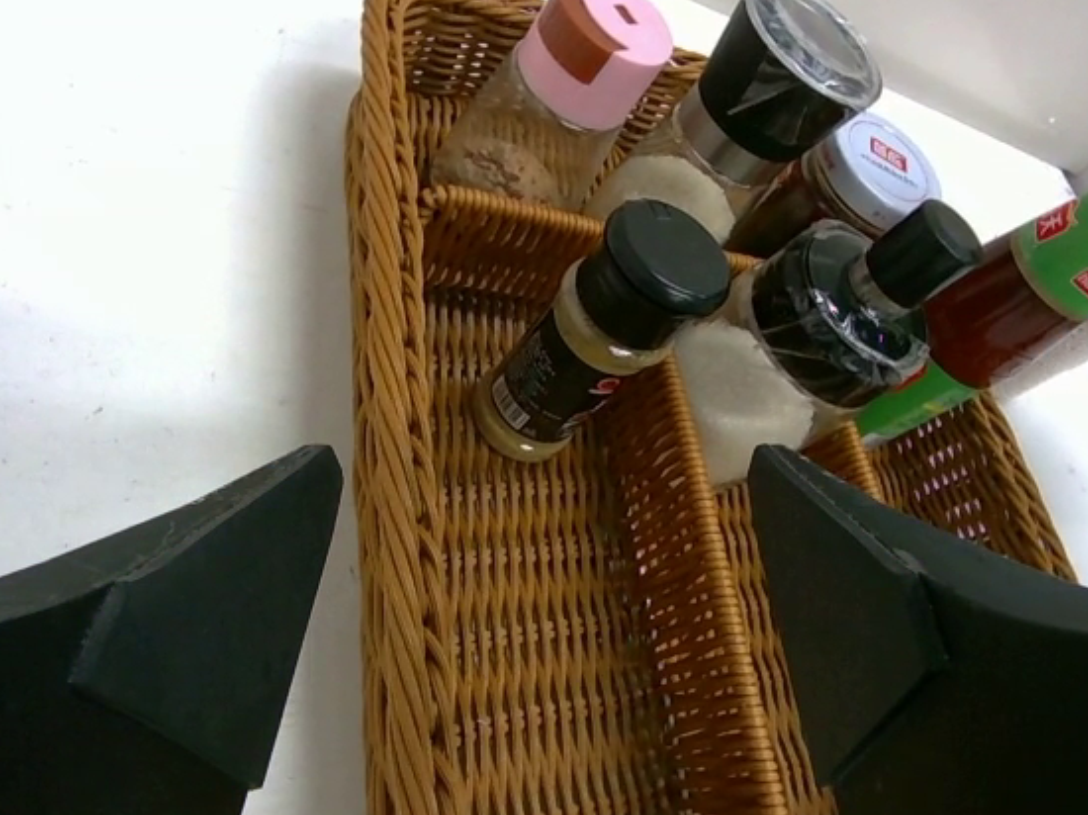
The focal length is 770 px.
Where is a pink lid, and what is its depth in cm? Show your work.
Pixel: (594, 48)
Edge pixels: (541, 12), (645, 88)
Size in the image = sqrt((645 - 541)**2 + (88 - 12)**2) = 129 px
Real size ~ 4.3 cm
Depth = focal length * real size / size in the image = 770 * 4.3 / 129 = 25.7 cm
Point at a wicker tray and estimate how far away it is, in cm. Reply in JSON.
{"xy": [576, 677], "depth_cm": 25.7}
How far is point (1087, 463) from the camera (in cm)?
50.0
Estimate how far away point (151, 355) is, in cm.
25.1
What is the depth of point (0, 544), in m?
0.207
